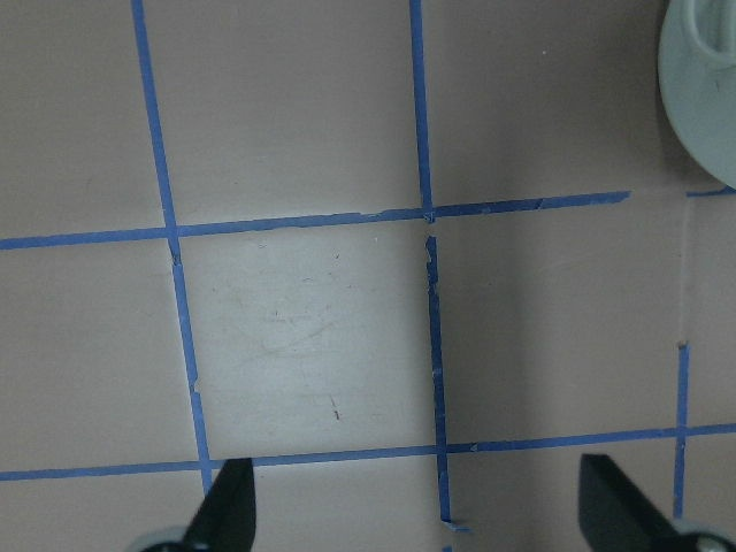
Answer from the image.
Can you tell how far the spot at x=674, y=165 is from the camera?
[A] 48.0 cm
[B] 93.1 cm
A
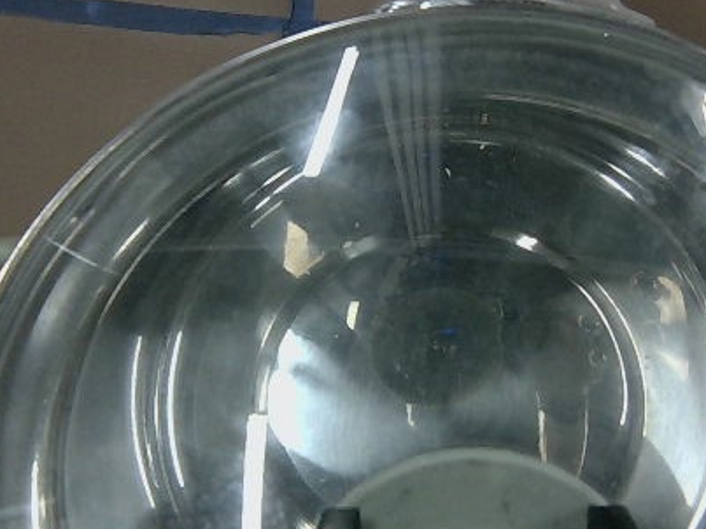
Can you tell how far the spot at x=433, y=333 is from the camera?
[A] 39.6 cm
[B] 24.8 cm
B
